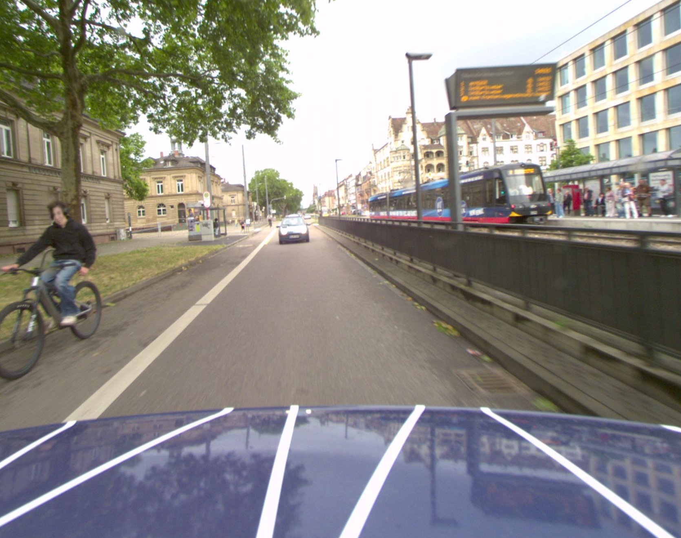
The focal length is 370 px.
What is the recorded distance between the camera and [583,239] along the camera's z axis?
50.5 ft

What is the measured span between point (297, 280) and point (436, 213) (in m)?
21.3

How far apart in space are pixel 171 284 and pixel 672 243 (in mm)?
15892

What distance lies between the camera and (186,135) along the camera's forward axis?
18493 mm

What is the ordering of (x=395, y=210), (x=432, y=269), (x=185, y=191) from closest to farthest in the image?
(x=432, y=269) → (x=395, y=210) → (x=185, y=191)

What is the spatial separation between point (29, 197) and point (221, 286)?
19.0 meters

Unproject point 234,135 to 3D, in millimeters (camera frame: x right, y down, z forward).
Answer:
(-5343, -6576, 17266)

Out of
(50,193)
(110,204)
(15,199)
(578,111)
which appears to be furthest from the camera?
(578,111)

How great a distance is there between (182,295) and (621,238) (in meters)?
16.1

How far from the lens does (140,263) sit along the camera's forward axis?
42.6 feet

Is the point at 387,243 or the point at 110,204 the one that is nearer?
the point at 387,243

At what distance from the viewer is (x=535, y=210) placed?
1898cm

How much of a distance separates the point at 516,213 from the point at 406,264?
1226 centimetres

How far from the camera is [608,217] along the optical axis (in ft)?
69.3

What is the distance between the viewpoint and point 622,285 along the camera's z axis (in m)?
3.18

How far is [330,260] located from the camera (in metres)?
12.7

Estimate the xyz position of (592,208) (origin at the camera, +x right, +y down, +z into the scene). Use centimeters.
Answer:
(1413, -359, 2292)

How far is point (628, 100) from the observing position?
4131cm

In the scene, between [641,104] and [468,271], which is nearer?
[468,271]

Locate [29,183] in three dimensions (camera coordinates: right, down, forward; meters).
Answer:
(-18.26, -4.87, 19.22)

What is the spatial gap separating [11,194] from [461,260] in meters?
24.0

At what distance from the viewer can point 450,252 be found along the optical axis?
6.36 m

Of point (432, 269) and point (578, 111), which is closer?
point (432, 269)
